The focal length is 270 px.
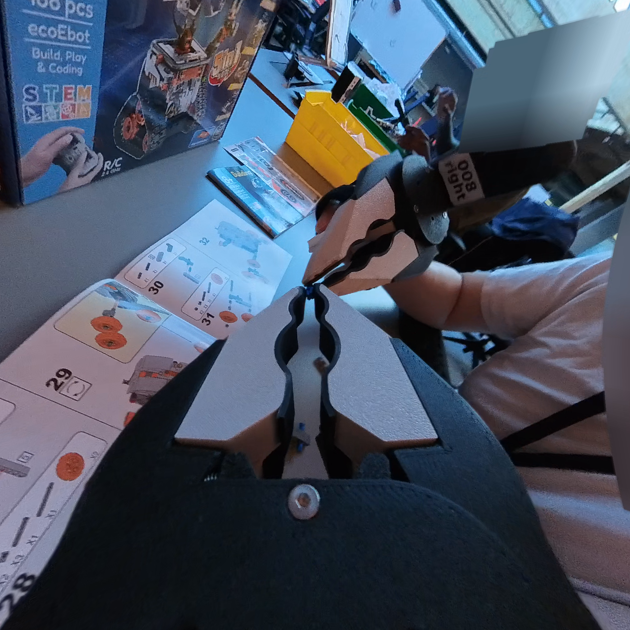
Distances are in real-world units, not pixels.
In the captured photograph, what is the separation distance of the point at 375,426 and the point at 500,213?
1740 millimetres

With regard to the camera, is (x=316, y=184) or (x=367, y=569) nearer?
(x=367, y=569)

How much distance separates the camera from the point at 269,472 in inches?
8.42

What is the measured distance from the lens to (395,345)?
0.306 ft

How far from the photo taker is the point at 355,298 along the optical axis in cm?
43.4

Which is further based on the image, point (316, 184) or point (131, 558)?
point (316, 184)

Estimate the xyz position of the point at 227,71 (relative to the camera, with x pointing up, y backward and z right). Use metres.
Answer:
(0.288, -0.319, -0.104)

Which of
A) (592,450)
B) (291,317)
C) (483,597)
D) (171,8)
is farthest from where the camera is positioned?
(592,450)

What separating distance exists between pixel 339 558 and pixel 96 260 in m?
0.265

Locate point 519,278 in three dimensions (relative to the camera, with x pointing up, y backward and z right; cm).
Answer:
(5.0, -38.1, 28.5)

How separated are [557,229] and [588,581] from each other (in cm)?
134.8

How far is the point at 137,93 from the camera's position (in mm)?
227

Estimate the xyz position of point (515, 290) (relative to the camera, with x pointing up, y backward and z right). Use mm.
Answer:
(34, -379, 278)

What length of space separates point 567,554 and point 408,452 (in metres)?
0.328

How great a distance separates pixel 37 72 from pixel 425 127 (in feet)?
8.189

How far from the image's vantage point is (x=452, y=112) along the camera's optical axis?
1266 millimetres

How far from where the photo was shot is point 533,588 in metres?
0.041

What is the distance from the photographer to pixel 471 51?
14.768ft

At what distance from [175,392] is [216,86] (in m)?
0.388

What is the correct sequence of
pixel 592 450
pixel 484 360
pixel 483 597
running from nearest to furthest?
pixel 483 597
pixel 592 450
pixel 484 360

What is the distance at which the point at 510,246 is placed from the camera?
125.8cm

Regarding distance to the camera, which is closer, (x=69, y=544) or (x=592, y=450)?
(x=69, y=544)

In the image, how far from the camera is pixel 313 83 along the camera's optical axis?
1.180 meters
